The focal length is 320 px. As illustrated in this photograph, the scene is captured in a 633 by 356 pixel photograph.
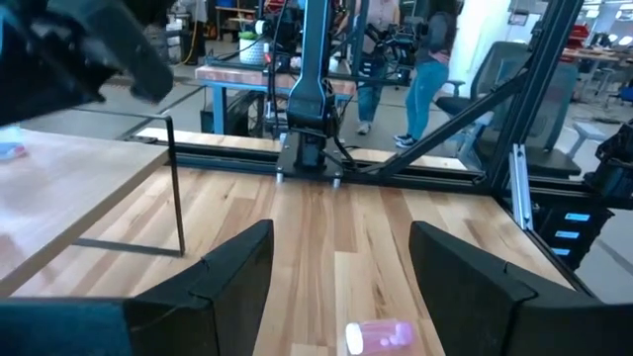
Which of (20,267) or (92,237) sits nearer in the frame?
(20,267)

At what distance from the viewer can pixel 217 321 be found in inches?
2.31

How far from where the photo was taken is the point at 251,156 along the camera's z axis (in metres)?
0.643

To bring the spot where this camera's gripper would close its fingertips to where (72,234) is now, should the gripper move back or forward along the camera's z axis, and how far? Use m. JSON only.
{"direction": "forward", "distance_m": 0.100}

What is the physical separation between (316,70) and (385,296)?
36.1 centimetres

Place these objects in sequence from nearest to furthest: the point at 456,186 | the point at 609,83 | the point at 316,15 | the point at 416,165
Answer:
1. the point at 316,15
2. the point at 456,186
3. the point at 416,165
4. the point at 609,83

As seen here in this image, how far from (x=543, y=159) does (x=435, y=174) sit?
5.519ft

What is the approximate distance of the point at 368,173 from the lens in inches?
23.89

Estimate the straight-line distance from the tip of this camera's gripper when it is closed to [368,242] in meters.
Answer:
0.359

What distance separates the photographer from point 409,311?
352 mm

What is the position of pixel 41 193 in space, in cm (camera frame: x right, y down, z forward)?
(-20.7, 1.0, 23.7)

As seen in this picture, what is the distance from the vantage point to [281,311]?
1.103ft

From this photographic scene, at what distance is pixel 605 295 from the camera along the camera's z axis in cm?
159.0

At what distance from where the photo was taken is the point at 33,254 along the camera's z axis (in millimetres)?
183

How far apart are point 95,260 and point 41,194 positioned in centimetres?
17.2

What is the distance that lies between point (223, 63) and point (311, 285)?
1.567 metres

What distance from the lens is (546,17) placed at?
47.2 cm

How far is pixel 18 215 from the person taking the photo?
21.2cm

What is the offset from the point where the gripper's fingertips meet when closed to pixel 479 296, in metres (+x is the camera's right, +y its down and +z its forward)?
(0.025, 0.006, -0.040)

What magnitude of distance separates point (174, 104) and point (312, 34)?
355.6 cm

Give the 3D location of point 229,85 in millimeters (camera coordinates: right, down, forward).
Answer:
(-430, -461, 1549)

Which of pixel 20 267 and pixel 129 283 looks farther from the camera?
pixel 129 283

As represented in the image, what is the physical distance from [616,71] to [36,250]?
706.2cm

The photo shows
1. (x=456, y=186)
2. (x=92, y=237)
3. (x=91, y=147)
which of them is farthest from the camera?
(x=456, y=186)

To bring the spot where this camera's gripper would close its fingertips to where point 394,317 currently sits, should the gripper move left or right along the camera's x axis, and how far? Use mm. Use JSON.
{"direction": "right", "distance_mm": 71}

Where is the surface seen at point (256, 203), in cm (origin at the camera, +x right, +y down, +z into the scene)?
(-10.0, 3.7, 52.1)
